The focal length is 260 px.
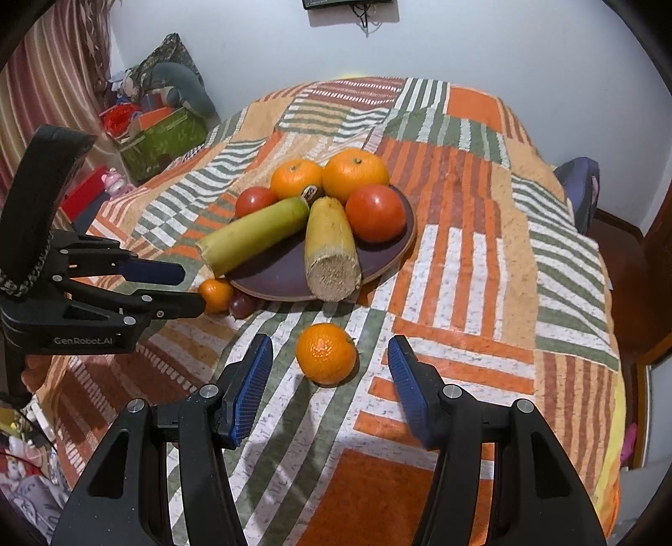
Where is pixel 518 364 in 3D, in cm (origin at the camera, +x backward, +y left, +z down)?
(-13.8, -13.3, 6.0)

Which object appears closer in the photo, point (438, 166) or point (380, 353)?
point (380, 353)

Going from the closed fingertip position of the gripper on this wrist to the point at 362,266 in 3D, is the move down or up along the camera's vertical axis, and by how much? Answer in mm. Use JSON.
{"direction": "up", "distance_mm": 45}

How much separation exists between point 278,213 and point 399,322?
136 mm

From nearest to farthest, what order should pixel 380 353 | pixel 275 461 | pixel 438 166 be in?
pixel 275 461, pixel 380 353, pixel 438 166

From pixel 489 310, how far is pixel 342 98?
479 millimetres

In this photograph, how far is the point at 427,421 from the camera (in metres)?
0.07

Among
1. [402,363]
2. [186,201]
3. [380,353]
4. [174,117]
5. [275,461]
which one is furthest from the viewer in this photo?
[174,117]

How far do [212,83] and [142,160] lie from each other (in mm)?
619

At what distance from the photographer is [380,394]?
0.472ft

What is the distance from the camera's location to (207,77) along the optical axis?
1.07m

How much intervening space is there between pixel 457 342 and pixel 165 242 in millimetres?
352

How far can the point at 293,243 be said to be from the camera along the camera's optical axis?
0.24 meters

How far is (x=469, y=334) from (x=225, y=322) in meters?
0.19

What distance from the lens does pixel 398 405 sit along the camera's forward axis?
0.14 m

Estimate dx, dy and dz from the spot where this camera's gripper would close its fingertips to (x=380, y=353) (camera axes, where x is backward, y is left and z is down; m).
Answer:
(-0.034, -0.033, 0.013)

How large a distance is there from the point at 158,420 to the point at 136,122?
160.1cm

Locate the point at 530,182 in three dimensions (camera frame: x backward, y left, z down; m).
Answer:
(-0.277, -0.298, -0.141)

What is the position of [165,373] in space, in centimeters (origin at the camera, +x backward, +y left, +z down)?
(-16.5, 12.8, 7.5)

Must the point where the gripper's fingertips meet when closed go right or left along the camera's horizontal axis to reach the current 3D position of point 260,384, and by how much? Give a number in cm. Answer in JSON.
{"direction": "left", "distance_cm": 2.8}

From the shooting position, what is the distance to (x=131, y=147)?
105.1 cm

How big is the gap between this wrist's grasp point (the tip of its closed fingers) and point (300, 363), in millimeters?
29

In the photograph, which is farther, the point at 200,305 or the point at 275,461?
the point at 200,305

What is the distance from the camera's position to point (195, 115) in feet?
3.91

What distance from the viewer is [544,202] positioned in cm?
26.3

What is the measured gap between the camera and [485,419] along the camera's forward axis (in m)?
0.06

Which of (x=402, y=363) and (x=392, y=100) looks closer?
(x=402, y=363)
